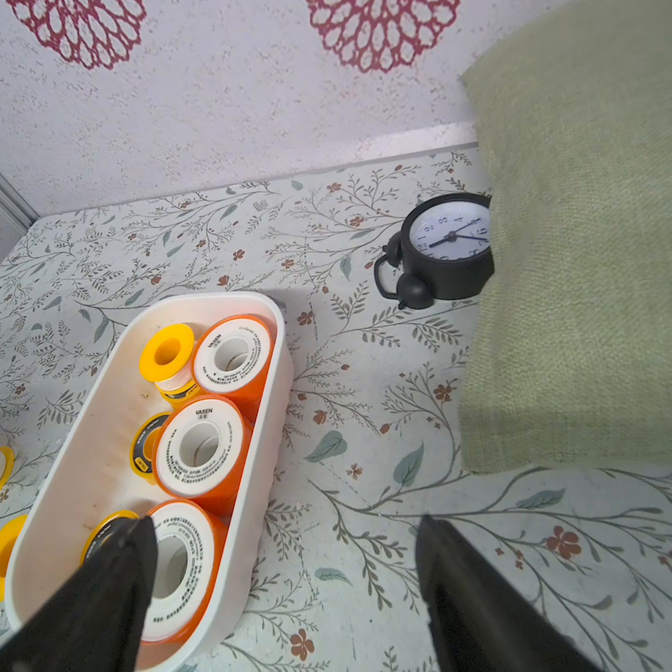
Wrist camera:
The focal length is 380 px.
The clock, as compared with the orange spool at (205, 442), is found further to the right in the image.
the on-screen vertical direction for getting the clock to the orange spool is down
